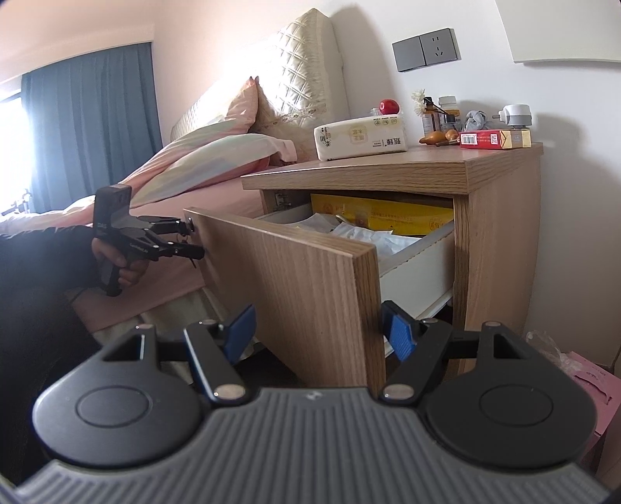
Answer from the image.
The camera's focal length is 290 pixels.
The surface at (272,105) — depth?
It's roughly 88.8 cm from the lens.
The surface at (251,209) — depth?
It's roughly 63.6 cm from the lens.
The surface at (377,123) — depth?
It's roughly 39.7 cm from the lens.
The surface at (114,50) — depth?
It's roughly 220.2 cm from the lens.
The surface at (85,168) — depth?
It's roughly 229.3 cm from the lens.
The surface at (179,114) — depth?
It's roughly 215.2 cm from the lens.
